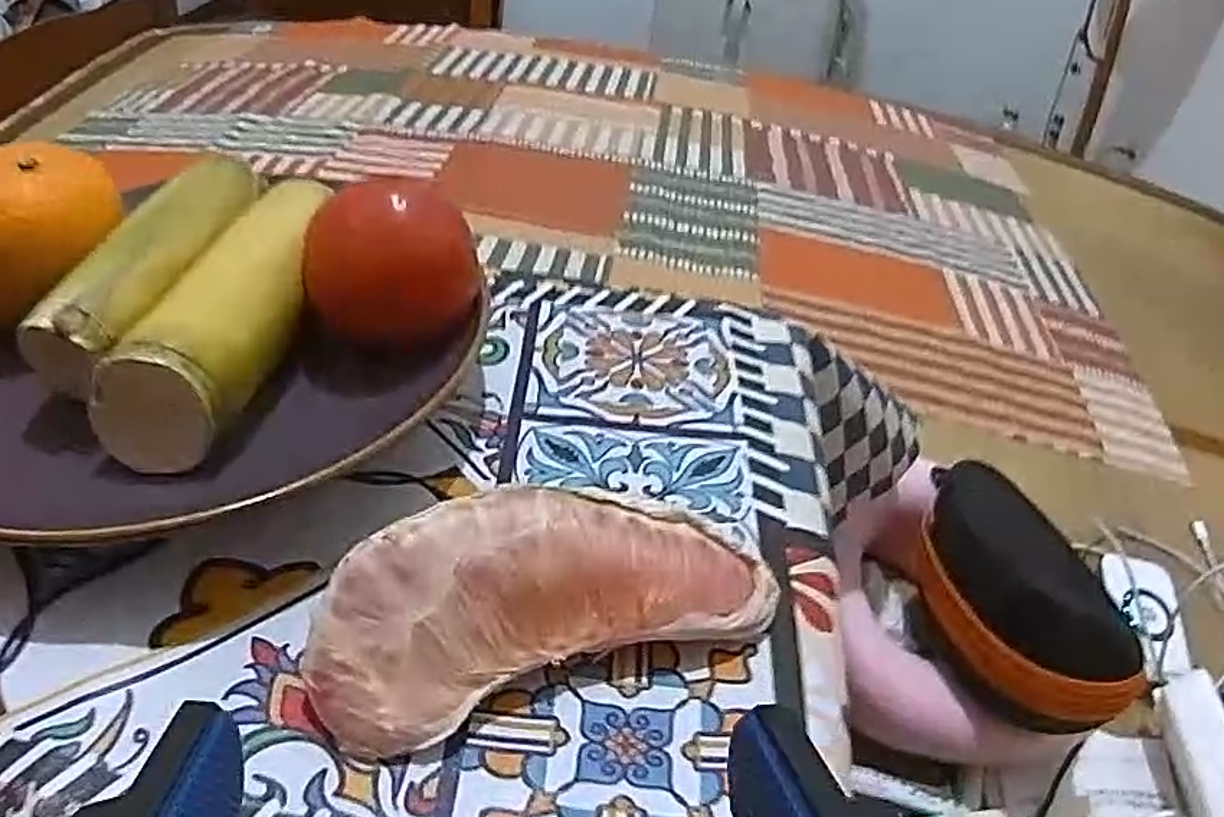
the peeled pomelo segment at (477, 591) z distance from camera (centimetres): 18.2
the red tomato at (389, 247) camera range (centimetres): 22.4
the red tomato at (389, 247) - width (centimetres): 4.7
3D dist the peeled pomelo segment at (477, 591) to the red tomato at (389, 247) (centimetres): 9.7
